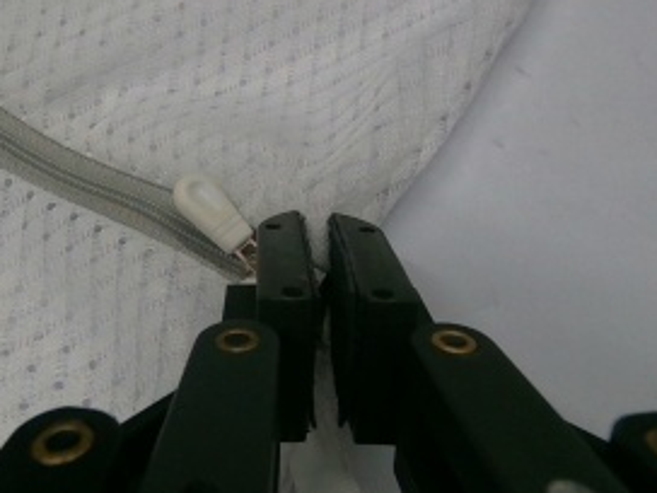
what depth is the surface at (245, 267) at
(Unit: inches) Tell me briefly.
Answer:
Estimated at 4.9 in.
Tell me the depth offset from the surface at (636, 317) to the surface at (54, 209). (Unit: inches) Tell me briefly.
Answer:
0.8 in farther.
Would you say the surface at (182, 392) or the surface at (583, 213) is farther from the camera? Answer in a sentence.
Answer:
I think the surface at (583, 213).
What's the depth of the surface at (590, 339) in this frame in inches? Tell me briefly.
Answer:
Roughly 4.5 in.
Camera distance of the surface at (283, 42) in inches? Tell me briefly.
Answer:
Close to 6.1 in.
